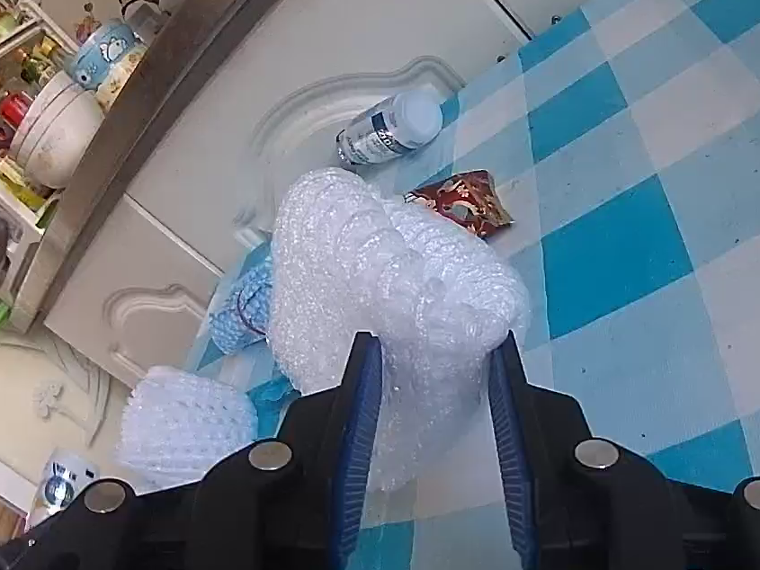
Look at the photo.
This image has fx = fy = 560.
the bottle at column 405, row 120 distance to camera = 38 cm
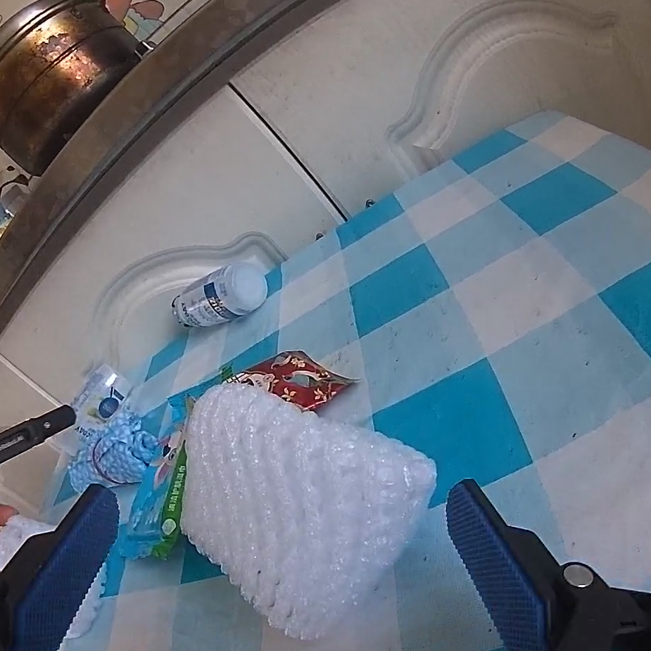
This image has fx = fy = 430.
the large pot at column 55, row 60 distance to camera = 38 cm
